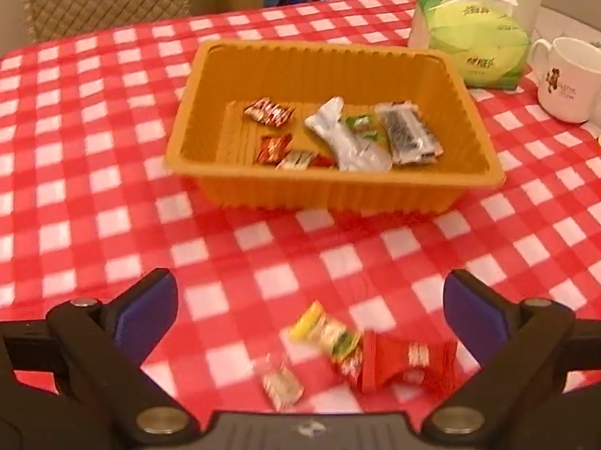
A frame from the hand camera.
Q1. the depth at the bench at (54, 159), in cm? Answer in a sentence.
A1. Measured from the camera, the bench at (54, 159) is 45.8 centimeters away.

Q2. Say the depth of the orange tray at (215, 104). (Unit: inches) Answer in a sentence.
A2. The estimated depth of the orange tray at (215, 104) from the camera is 19.8 inches.

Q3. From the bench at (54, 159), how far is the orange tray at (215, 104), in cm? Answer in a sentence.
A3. The distance of the bench at (54, 159) from the orange tray at (215, 104) is about 17.5 centimeters.

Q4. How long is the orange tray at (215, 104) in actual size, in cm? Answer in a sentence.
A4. From one end to the other, the orange tray at (215, 104) is roughly 27.5 centimeters.

